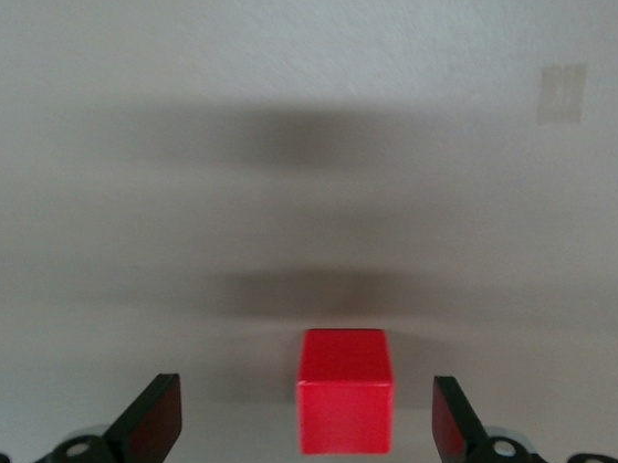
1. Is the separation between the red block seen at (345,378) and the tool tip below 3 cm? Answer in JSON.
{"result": false}
